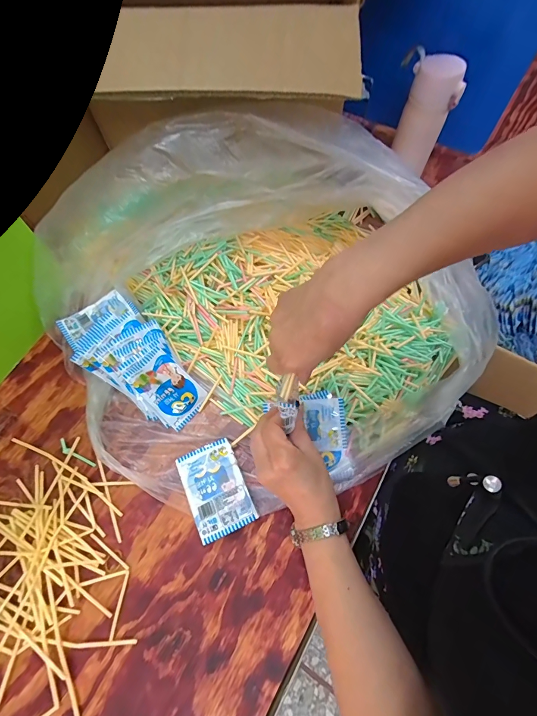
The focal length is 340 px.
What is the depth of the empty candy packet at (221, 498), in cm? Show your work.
Opposite edges: (198, 448), (231, 533)
True size ≈ 11.2 cm
Apparent size = √((231 − 198)² + (533 − 448)²) = 91 px
Distance = focal length × true size ÷ apparent size = 340 × 11.2 ÷ 91 = 41.8 cm
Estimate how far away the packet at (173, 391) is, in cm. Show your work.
Opposite edges: (139, 373), (187, 423)
True size ≈ 9.3 cm
Apparent size = √((187 − 139)² + (423 − 373)²) = 69 px
Distance = focal length × true size ÷ apparent size = 340 × 9.3 ÷ 69 = 45.8 cm
